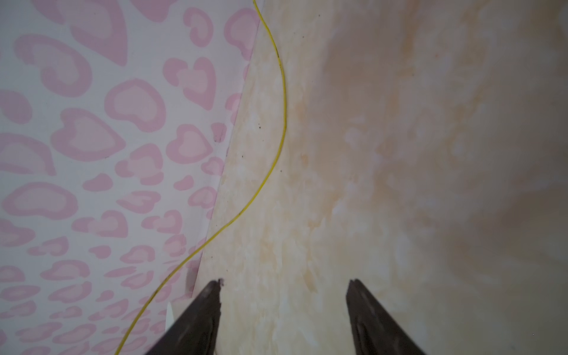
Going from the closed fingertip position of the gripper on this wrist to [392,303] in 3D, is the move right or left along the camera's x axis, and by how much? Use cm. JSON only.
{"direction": "right", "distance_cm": 7.6}

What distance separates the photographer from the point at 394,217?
0.135m

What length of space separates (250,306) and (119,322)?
0.480 m

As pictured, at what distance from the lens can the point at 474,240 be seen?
0.104 meters

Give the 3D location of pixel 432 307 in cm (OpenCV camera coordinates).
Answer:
(9.0, 7.2, 11.8)

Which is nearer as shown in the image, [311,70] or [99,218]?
[311,70]

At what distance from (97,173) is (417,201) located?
413mm

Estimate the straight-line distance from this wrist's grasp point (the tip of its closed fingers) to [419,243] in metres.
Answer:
0.092

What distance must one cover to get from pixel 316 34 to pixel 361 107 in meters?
0.090

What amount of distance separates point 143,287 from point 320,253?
0.528 metres

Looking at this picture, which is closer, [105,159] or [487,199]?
[487,199]

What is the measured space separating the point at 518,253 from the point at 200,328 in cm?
14.2

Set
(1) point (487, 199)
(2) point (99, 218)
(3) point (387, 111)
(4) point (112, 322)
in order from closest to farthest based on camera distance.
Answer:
(1) point (487, 199) → (3) point (387, 111) → (2) point (99, 218) → (4) point (112, 322)

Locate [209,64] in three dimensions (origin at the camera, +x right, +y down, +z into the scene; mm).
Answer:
(-110, -160, 298)

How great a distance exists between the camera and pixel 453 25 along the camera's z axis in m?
0.110

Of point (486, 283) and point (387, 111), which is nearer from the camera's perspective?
point (486, 283)

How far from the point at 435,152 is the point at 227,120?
321 millimetres

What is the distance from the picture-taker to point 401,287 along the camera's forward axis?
5.19 inches

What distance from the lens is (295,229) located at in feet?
0.701

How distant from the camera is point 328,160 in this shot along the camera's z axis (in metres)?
0.178

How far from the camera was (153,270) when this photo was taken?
0.481 m

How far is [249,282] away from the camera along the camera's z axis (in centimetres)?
29.3

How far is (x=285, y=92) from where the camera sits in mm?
225

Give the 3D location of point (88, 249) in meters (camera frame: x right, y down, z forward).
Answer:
(-0.362, 0.124, 0.369)

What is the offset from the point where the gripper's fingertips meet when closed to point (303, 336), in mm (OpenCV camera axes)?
(22, 102, 111)

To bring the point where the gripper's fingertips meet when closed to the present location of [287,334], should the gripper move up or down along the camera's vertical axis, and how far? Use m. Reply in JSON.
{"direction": "down", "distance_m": 0.115}

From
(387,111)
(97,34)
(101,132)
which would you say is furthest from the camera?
(101,132)
